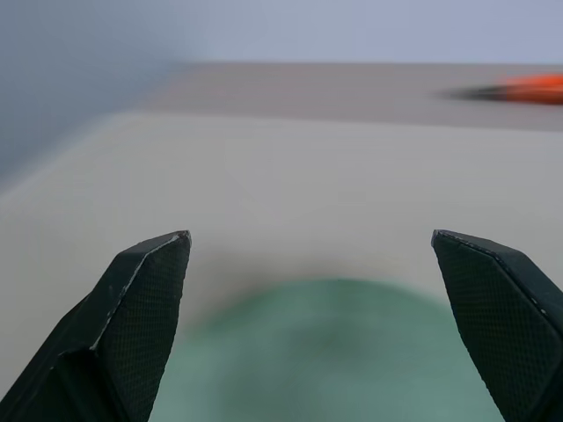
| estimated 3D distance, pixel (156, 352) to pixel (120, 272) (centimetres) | 2 |
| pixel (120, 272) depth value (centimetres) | 7 |
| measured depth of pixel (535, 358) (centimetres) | 6 |
